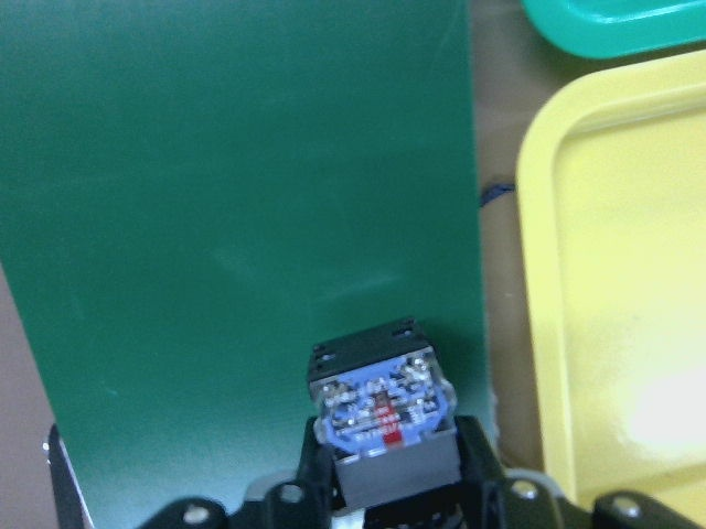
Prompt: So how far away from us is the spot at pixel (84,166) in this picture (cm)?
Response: 14.9 centimeters, roughly.

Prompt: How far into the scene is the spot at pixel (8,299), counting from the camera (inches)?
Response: The camera is 9.0 inches from the spot at pixel (8,299).

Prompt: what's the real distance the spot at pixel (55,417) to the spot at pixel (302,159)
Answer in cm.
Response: roughly 11.9 centimeters

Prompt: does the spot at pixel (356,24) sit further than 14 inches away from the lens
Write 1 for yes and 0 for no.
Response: 0

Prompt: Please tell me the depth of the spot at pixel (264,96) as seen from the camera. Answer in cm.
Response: It's roughly 14.9 centimeters from the lens.

